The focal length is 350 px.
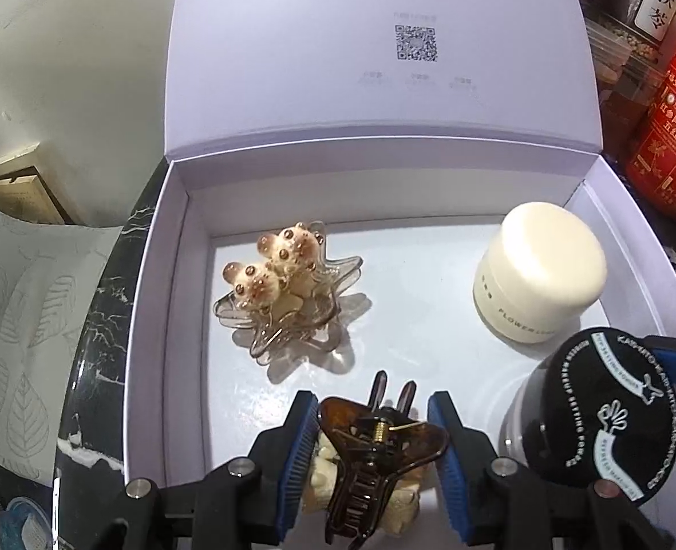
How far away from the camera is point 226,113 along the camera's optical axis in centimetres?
13.5

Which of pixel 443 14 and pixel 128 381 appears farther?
pixel 443 14

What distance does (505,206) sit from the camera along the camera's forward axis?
7.31 inches

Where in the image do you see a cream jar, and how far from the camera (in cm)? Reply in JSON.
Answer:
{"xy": [539, 277], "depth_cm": 11.7}

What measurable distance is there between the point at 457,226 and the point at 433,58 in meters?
0.093

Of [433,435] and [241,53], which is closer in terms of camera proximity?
[433,435]

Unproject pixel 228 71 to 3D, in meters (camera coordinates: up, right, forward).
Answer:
(0.089, -0.050, 0.131)

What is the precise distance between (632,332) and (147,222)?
0.951 feet

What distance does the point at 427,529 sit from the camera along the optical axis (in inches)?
4.28

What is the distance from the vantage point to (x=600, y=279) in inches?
4.54

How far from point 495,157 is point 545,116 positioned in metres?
0.037

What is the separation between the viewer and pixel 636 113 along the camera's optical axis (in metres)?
0.187

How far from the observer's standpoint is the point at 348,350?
0.150 meters

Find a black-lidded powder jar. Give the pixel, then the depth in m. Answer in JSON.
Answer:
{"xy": [607, 413], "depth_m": 0.082}

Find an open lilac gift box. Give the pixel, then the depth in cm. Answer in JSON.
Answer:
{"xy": [155, 339], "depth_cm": 10.9}

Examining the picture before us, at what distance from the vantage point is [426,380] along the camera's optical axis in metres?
0.143

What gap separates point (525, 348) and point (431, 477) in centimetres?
7.7

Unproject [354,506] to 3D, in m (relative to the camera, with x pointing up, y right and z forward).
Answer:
(-0.063, 0.003, 0.081)

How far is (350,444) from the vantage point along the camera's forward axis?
88mm

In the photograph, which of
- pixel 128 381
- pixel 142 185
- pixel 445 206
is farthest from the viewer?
pixel 142 185
